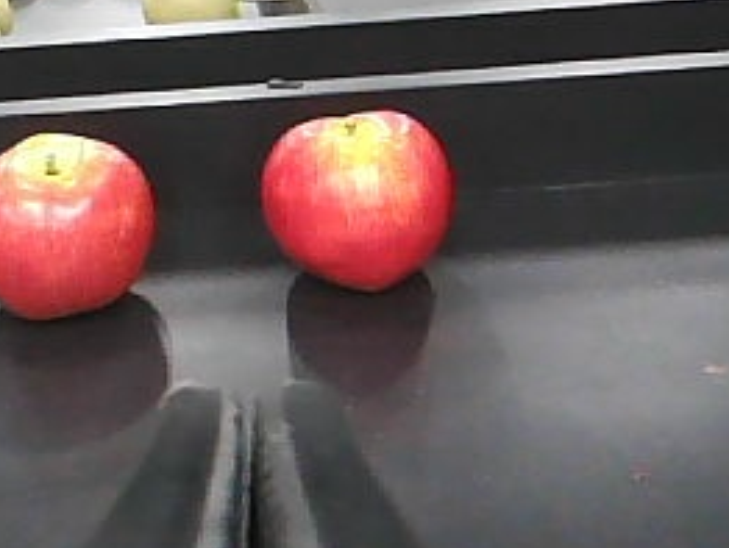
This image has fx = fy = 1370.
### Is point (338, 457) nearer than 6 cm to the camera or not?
no

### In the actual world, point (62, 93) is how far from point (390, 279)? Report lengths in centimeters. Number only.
30.6

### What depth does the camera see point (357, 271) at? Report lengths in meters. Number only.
0.695

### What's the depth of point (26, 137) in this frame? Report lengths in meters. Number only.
0.782

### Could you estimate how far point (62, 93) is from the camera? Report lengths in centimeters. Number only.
88.9

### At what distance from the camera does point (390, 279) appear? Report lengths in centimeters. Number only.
70.6

